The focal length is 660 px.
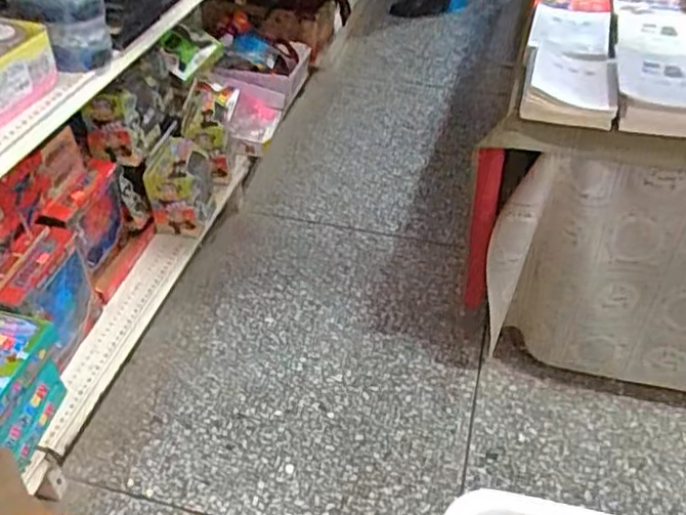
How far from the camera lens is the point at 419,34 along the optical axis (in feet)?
8.57

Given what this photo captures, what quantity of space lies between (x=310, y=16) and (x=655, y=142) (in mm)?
1189

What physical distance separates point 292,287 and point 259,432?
1.333ft

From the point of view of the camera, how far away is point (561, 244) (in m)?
1.19

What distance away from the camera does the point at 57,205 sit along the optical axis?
1.19 m

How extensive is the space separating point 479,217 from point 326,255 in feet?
1.62

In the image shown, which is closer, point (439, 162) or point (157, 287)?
point (157, 287)

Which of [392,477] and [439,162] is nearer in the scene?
[392,477]

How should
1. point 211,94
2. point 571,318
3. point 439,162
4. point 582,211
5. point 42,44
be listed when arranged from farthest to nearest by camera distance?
point 439,162 → point 211,94 → point 571,318 → point 582,211 → point 42,44

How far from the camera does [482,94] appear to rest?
2360 mm

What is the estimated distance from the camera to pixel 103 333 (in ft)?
4.00

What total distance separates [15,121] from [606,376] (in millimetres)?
1164

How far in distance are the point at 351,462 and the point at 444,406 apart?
22.9 cm

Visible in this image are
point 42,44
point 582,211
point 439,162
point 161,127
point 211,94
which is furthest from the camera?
point 439,162

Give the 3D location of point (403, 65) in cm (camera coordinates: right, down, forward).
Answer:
(23.5, -74.8, 263.5)

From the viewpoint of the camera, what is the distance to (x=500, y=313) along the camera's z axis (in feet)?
4.40

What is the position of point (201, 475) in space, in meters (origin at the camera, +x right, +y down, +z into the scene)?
(-0.260, 0.399, 1.169)

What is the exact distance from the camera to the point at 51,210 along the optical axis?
118.5 centimetres

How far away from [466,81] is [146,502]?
190.7 centimetres

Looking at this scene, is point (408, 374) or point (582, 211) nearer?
point (582, 211)

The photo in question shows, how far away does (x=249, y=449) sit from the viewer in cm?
121.7

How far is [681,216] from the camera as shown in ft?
3.67

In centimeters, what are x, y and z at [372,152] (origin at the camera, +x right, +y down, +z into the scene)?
(8.5, -31.4, 200.6)
